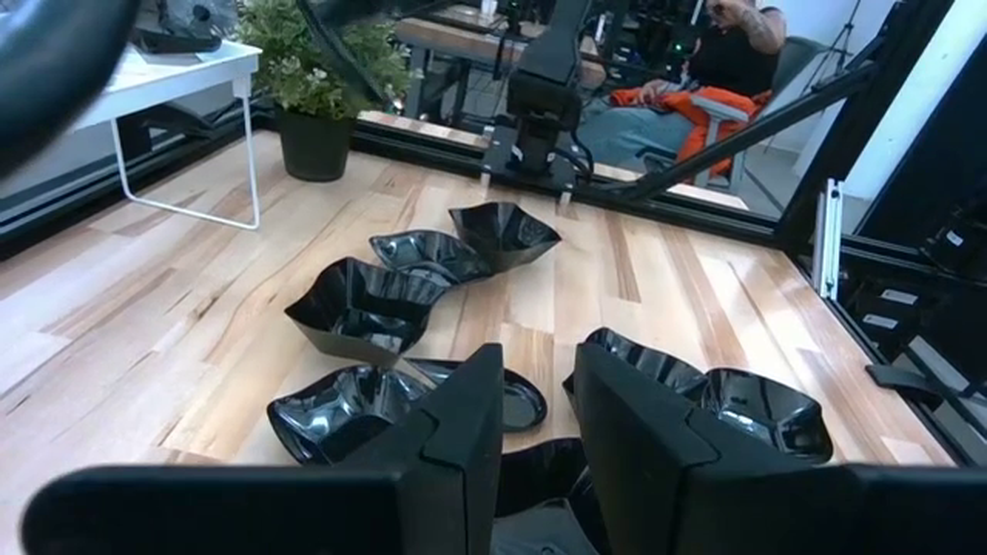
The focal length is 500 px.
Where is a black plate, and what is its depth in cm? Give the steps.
Pixel: (361, 313)
Edge pixels: (305, 296), (424, 330)
Apparent size = sqrt((424 - 305)**2 + (330 - 296)**2) = 124 px
True size ~ 8.8 cm
Depth = focal length * true size / apparent size = 500 * 8.8 / 124 = 35.5 cm
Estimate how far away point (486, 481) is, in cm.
7.6
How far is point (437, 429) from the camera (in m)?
0.067
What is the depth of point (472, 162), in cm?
65.8
